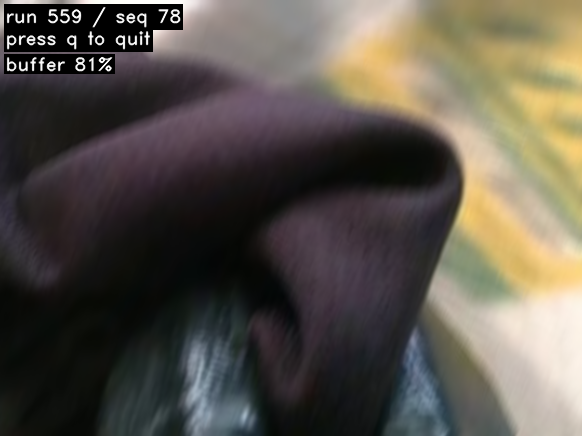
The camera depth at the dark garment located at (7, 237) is 6.7 centimeters.
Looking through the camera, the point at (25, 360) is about 8.2 centimeters away.
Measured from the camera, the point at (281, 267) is 6.3 centimeters away.
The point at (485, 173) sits 17.9 centimeters from the camera.
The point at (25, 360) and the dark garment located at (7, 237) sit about 2.2 centimeters from each other.
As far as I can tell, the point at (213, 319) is 6.4 centimeters from the camera.
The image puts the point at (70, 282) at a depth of 6.9 centimeters.
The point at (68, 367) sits 8.1 centimeters from the camera.
